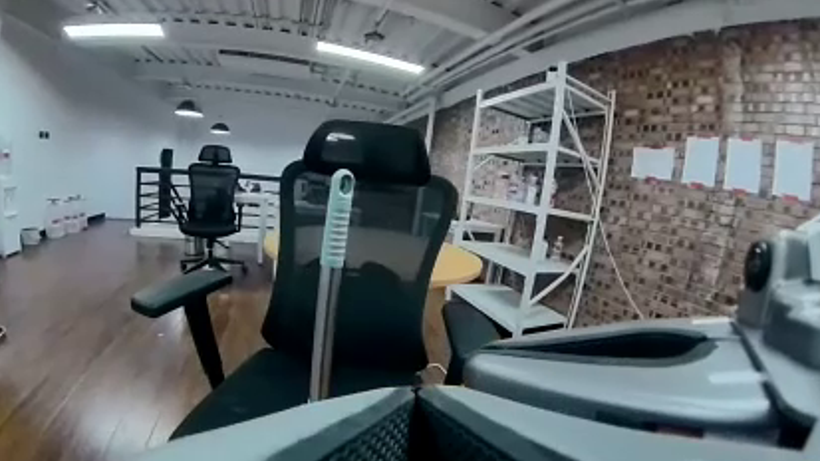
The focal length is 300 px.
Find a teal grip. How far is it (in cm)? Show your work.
Location: (344, 183)
Edges: (331, 266), (343, 169)
Size in pixels = √((343 − 331)² + (266 − 169)²) = 98 px
True size ≈ 9.7 cm
Distance = focal length × true size / size in pixels = 300 × 9.7 / 98 = 29.7 cm
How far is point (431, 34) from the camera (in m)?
3.162
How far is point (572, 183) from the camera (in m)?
2.242
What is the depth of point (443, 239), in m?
0.808
